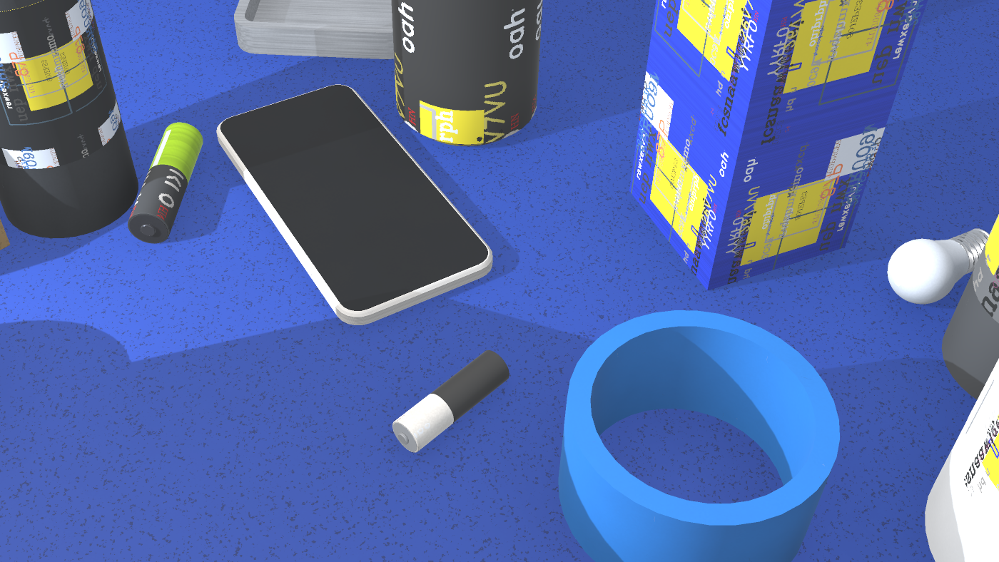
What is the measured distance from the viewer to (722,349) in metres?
0.41

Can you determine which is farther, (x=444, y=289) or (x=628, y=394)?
(x=444, y=289)

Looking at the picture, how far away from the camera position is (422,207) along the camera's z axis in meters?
0.51

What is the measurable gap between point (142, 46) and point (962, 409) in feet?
1.46

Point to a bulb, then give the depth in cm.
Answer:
(933, 265), 46.8 cm

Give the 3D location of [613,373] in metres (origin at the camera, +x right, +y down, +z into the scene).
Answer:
(0.041, 0.034, 0.411)

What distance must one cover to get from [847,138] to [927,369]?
10.0cm

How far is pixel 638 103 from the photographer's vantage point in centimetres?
58.5

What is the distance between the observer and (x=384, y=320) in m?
0.47

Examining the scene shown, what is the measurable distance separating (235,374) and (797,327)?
0.23m

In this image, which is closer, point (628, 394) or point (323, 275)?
point (628, 394)

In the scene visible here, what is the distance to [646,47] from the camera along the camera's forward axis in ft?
2.04

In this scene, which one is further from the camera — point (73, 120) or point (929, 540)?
point (73, 120)

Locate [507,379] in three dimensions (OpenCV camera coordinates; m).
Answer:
(0.003, 0.039, 0.446)

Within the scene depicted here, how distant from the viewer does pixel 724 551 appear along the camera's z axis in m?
0.36

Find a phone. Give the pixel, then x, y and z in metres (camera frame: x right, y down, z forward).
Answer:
[353,204], at (-0.066, -0.035, 0.512)

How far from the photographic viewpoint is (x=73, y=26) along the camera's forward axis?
446mm

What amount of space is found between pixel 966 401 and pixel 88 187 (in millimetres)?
377

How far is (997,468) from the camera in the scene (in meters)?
0.35
